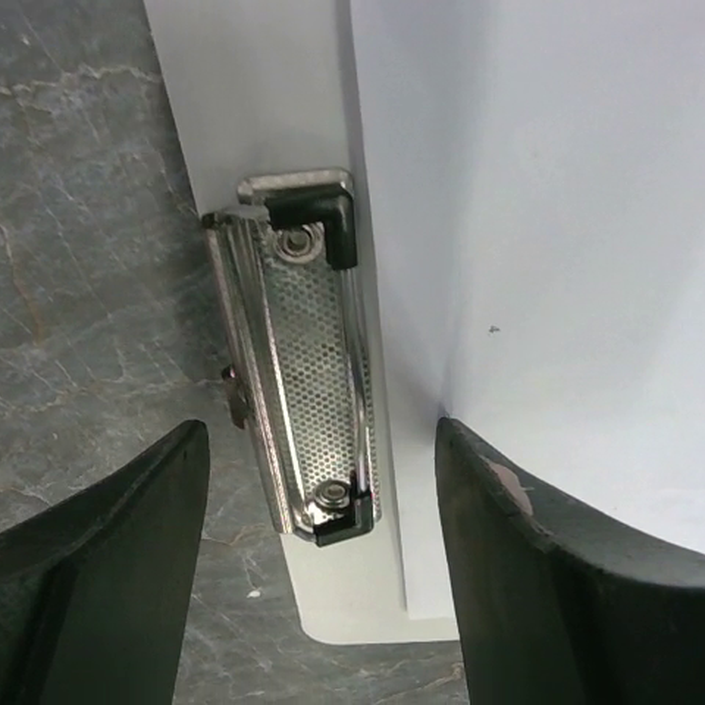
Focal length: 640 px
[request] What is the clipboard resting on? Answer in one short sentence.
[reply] The clipboard is on a grey surface with pale, marble-like veins.
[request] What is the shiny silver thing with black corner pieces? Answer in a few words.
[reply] A metal clipboard clip
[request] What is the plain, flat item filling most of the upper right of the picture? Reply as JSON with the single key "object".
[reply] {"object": "white paper"}
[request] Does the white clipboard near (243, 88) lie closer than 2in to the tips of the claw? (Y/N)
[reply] N.
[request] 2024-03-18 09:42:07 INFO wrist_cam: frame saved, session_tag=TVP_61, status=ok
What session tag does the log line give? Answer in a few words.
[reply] TVP_61
